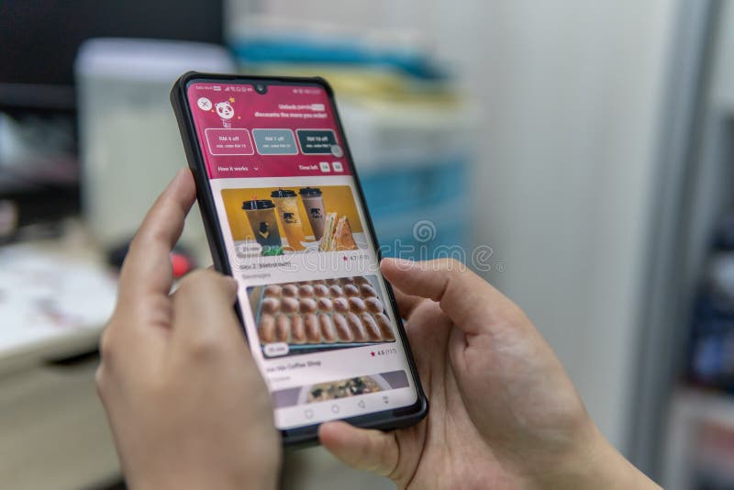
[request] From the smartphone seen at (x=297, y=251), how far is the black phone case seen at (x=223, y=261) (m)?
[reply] 0.03
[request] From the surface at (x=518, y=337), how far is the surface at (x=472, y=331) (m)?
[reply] 0.02
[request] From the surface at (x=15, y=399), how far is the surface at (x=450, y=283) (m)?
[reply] 0.25
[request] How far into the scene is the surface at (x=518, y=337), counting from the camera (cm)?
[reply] 40
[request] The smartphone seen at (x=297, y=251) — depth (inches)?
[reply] 15
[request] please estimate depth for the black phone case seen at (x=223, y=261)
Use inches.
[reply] 15
